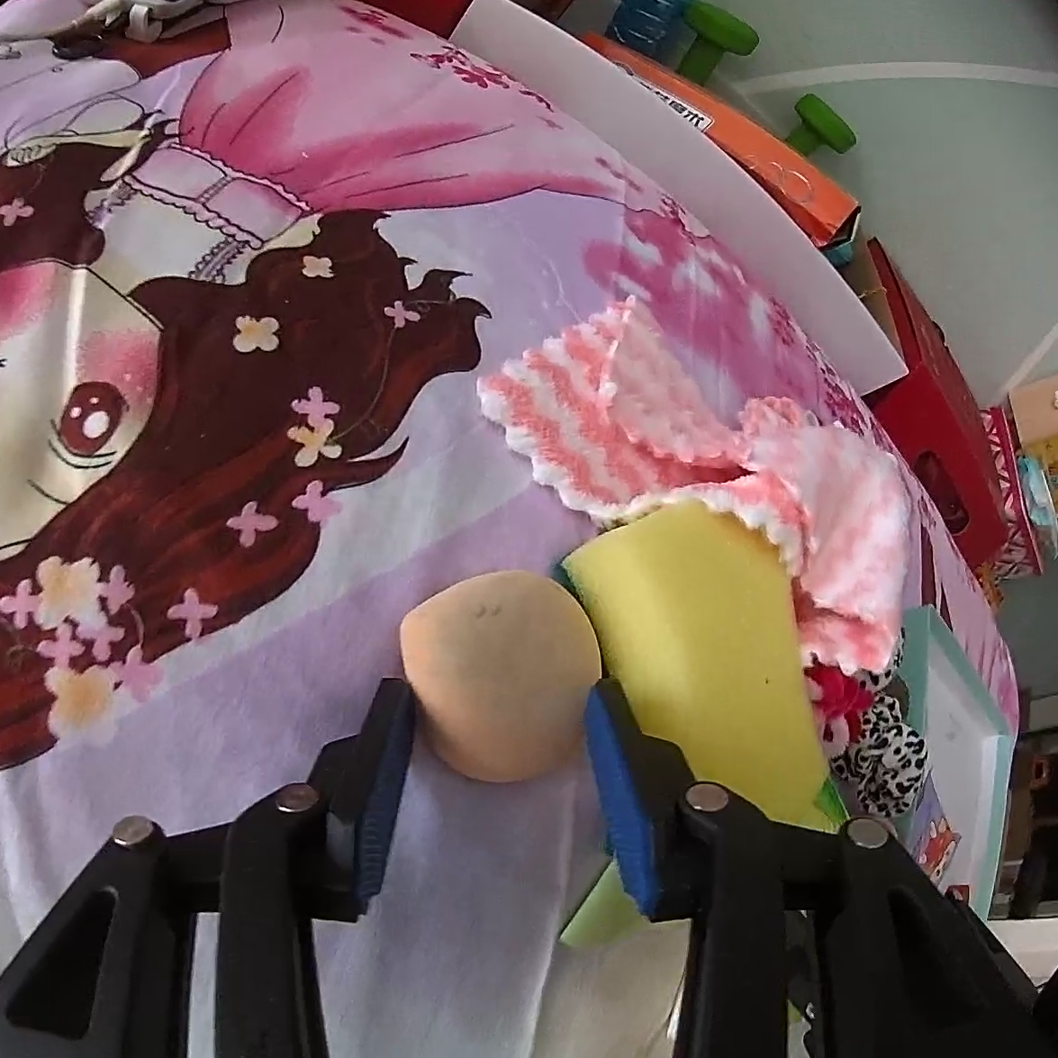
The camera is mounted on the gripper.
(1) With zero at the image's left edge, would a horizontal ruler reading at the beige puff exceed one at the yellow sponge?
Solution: no
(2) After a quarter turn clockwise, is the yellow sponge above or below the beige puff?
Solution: below
